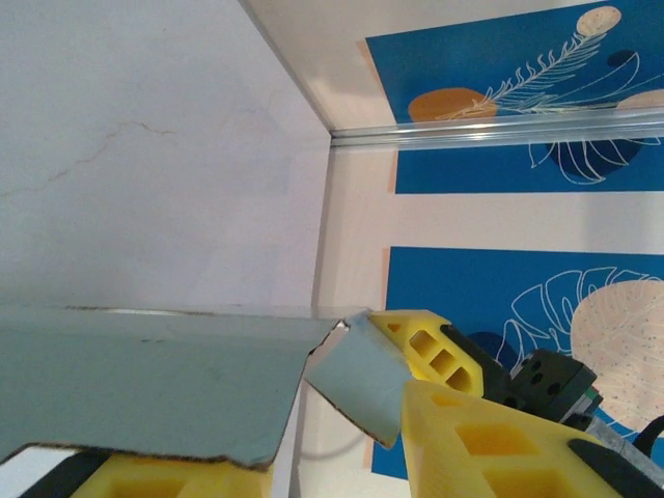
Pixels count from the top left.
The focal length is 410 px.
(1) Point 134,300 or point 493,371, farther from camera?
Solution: point 134,300
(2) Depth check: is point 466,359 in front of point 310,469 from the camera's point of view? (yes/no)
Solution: yes
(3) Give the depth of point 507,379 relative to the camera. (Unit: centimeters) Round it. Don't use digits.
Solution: eighteen centimetres
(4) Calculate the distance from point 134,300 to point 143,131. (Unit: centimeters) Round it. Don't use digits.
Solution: sixteen centimetres
